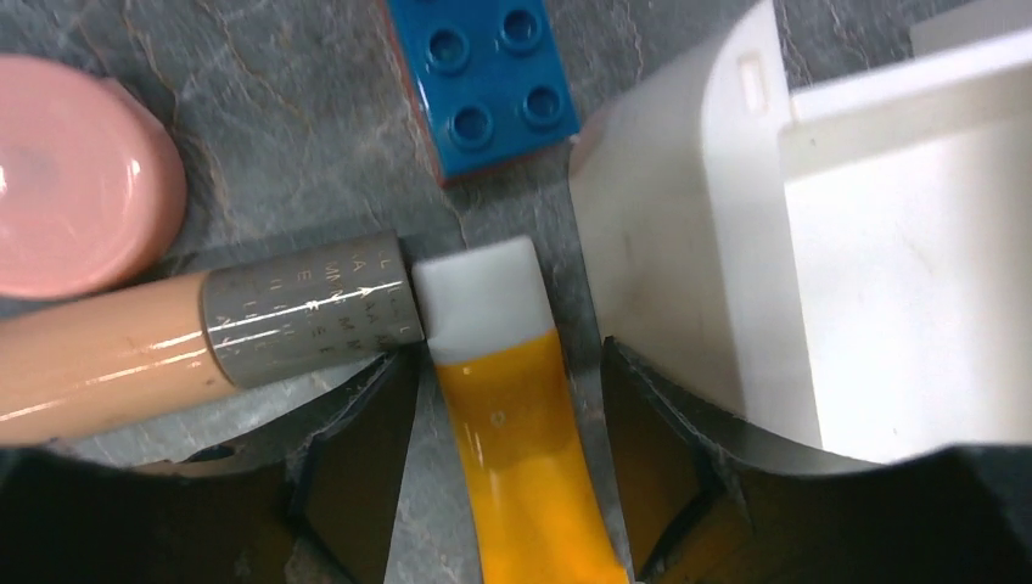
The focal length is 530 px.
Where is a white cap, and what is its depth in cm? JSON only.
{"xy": [482, 295], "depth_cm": 13.5}
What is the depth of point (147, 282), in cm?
13.3
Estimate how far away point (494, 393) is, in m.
0.139
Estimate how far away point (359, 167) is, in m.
0.145
